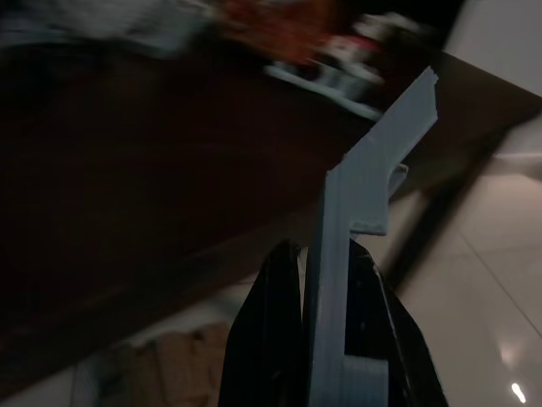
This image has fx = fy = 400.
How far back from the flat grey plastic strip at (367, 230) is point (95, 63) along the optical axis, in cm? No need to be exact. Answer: 26
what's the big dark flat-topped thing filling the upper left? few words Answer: a dark table
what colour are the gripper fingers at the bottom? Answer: The gripper fingers are black.
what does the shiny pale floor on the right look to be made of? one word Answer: Tile
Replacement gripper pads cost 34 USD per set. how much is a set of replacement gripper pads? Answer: 34 USD per set
